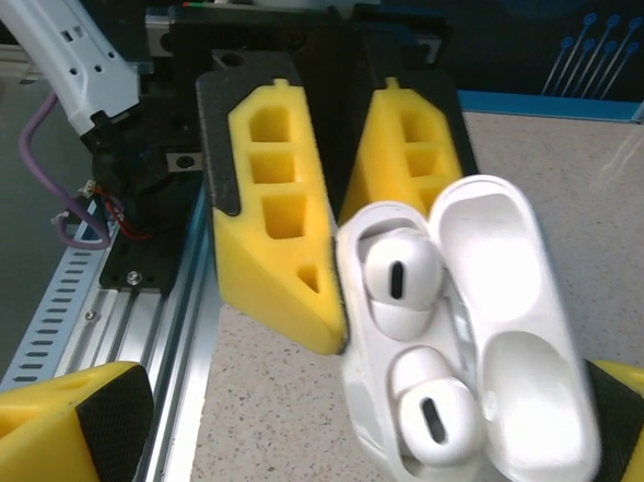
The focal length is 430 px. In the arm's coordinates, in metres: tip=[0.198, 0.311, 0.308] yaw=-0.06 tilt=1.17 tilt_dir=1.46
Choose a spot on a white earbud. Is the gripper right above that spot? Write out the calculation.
White earbud: pixel (401, 262)
Where the gripper would land: (357, 382)
Gap right in the image ~ 0.005 m
Gap up in the image ~ 0.012 m
Image right, in the arm's axes = (cos(yaw), sin(yaw)) = (cos(-0.06), sin(-0.06)) = (0.998, -0.060)
Image up, in the arm's axes = (-sin(yaw), cos(yaw)) = (0.060, 0.998)
Move = gap right * image right + gap up * image up = 0.005 * (0.998, -0.060) + 0.012 * (0.060, 0.998) = (0.006, 0.012) m
Target = tip + move = (0.198, 0.311) + (0.006, 0.012) = (0.204, 0.323) m
Distance to move = sqrt(0.006**2 + 0.012**2) = 0.013 m
Lined up (within 0.02 m)? 0.013 < 0.02, so yes
